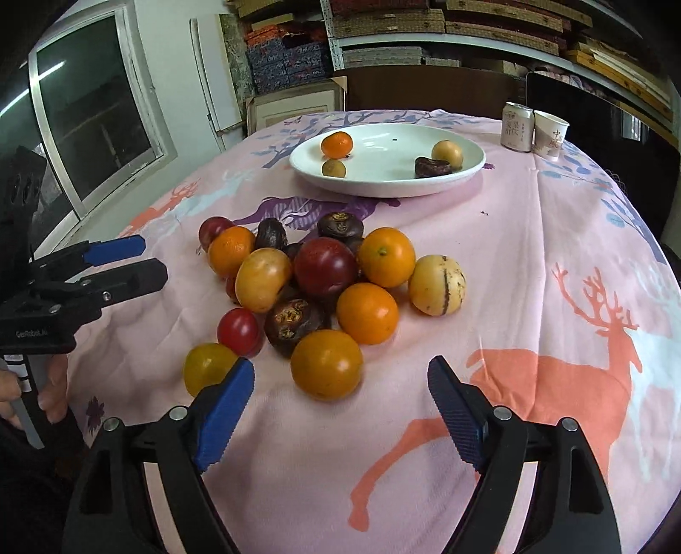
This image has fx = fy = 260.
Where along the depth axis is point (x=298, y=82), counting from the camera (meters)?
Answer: 1.150 m
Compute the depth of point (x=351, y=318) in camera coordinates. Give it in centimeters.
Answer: 14.2 cm
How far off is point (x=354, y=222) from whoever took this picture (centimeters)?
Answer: 20.8 cm
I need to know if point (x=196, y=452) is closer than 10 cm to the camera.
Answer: yes
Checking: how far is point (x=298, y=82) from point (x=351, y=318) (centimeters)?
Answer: 160.0 cm
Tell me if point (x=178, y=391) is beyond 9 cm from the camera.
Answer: yes
